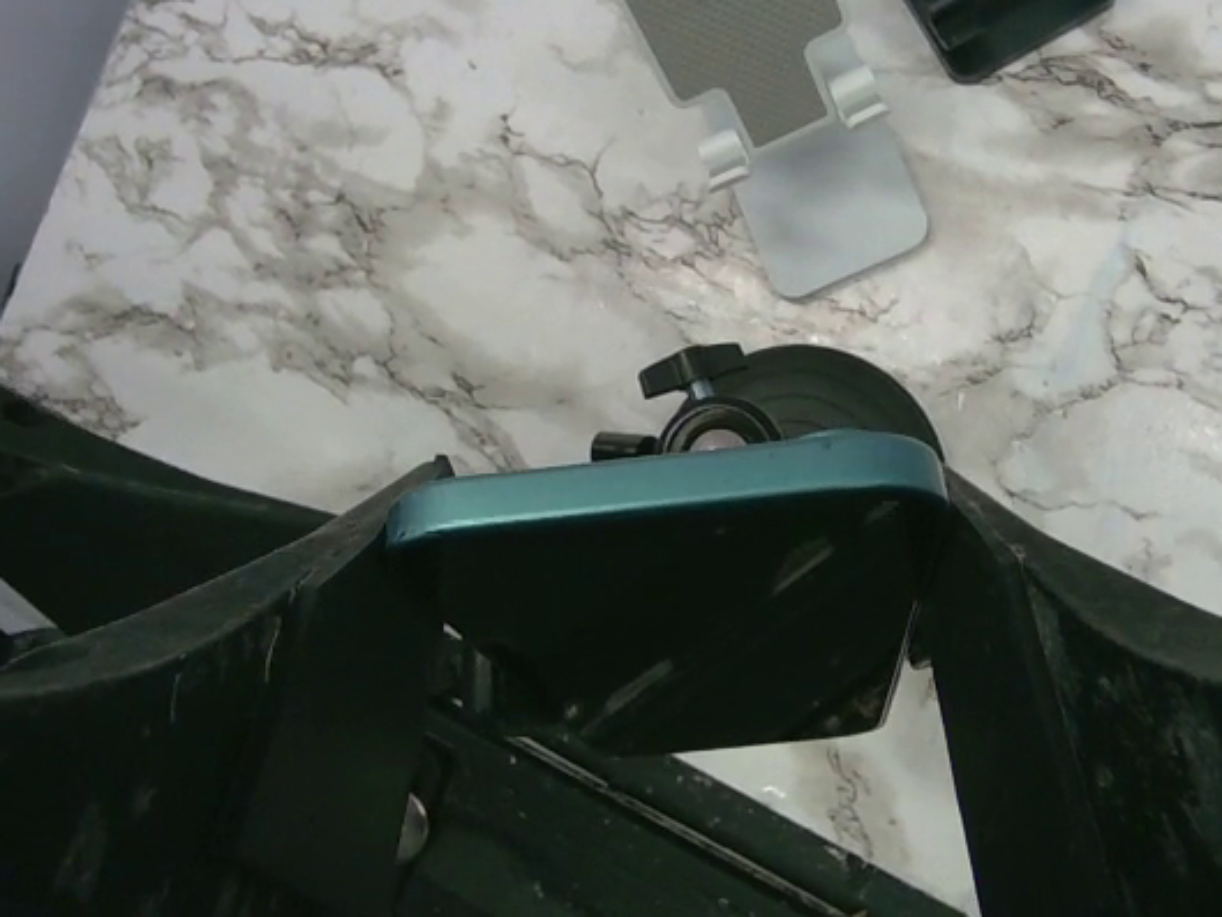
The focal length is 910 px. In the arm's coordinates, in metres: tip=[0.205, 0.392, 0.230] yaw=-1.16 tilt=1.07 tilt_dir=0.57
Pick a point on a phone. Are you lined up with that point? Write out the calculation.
Phone: at (703, 599)
Spot straight below the gripper: (685, 487)
Gap right in the image ≈ 0.006 m
Gap up in the image ≈ -0.017 m
Image right, in the arm's axes = (cos(yaw), sin(yaw)) = (cos(-1.16), sin(-1.16)) = (0.399, -0.917)
Image up, in the arm's axes = (-sin(yaw), cos(yaw)) = (0.917, 0.399)
Move = gap right × image right + gap up × image up = 0.006 × (0.399, -0.917) + (-0.017) × (0.917, 0.399) = (-0.013, -0.012) m
New position = tip + move = (0.205, 0.392) + (-0.013, -0.012) = (0.192, 0.380) m
Distance to move = √((-0.013)² + (-0.012)²) = 0.018 m
Lined up (within 0.02 m)? 0.018 < 0.02, so yes
